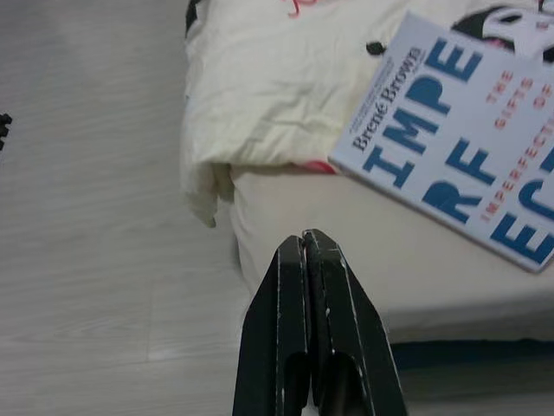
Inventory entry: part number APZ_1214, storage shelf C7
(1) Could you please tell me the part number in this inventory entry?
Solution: APZ_1214
(2) How far into the scene is the point at (287, 113), counting from the camera? Round it.
Solution: 36 cm
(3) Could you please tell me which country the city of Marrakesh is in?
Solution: Marrakesh is in Morocco.
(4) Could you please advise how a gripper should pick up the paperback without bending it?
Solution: Grip it gently by the spine.
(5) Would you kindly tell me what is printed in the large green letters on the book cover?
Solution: The large letters are blue, not green.
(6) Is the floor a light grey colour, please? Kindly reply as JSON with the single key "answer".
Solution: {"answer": "yes"}
(7) I need to know which is nearer the camera, the point at (140, 209) or the point at (482, 165).
Solution: The point at (482, 165)
(8) Please give distance of the point at (482, 165) from the point at (287, 113). Round it.
Solution: 18 cm
